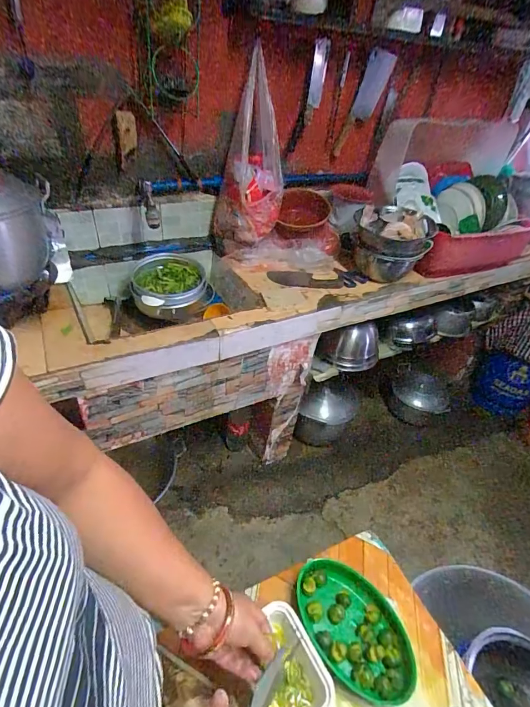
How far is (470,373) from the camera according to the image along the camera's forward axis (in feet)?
6.36

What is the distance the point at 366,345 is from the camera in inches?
55.42

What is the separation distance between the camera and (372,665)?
1.736 feet

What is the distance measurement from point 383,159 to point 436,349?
96.0 centimetres

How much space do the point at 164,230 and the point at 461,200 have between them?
113.1cm

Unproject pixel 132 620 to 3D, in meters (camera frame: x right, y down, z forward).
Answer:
(-0.126, 0.253, 0.355)

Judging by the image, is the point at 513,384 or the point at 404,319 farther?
the point at 513,384

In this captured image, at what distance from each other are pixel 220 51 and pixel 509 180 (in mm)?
1402

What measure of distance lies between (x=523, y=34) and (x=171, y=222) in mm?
1562

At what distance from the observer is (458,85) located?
1.62 metres

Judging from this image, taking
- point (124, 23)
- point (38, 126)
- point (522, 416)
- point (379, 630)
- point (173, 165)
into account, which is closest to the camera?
point (379, 630)

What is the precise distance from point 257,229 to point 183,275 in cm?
28.7

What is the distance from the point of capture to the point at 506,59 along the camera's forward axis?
157.7 centimetres

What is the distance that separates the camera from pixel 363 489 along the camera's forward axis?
155.6cm

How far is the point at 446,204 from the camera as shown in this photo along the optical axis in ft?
4.87

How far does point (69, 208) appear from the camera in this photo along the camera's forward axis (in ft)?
3.61

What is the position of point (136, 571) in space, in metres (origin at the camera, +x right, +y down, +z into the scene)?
(-0.134, 0.228, 0.392)

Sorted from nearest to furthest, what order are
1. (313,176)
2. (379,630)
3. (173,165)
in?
(379,630), (173,165), (313,176)

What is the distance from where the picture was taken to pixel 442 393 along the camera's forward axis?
1851 mm

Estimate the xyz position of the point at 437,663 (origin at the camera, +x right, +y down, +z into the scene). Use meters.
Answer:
(0.250, 0.449, 0.543)

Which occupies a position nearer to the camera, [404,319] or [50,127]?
[50,127]

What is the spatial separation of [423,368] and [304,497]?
874 millimetres

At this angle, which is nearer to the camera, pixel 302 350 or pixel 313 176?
pixel 302 350
